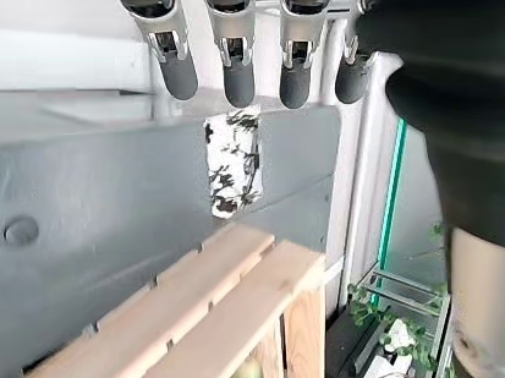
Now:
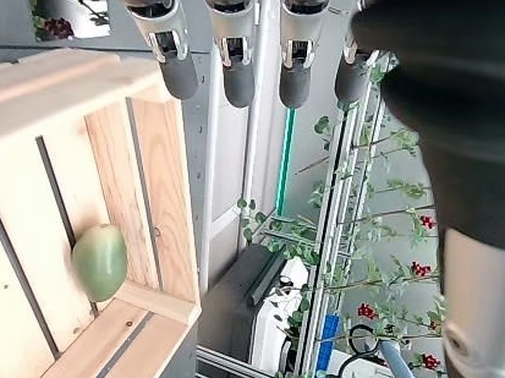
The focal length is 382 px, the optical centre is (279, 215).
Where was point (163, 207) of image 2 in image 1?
[298, 350]
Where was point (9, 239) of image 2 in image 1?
out of view
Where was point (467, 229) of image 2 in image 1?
on the gripper
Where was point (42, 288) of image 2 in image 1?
out of view
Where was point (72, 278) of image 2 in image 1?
out of view
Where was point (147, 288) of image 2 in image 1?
out of view
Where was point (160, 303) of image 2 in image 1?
out of view
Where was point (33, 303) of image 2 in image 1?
out of view
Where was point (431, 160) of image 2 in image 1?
on the gripper
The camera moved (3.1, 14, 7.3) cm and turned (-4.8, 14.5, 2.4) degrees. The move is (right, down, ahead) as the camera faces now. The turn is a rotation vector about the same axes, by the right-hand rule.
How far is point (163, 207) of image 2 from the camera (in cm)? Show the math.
Match in image 1: (298, 350)
Lens distortion: small
With the camera's turn undone = (298, 350) rotated by (4.8, -14.5, -2.4) degrees = (206, 318)
Parallax in y = 318 − 207 = 111 px
Pixels from centre = 318 − 215 = 103 px
Depth = (focal length × move down − pixels from centre × move ahead) ÷ parallax = (382 × 14 − 103 × 7.3) ÷ 111 = (5348 − 751.9) ÷ 111 = 4596.1 ÷ 111 = 41.4 cm
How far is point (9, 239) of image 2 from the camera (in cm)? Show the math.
Match in image 1: out of view, so can't triangulate
Estimated depth ≈ 34.0 cm
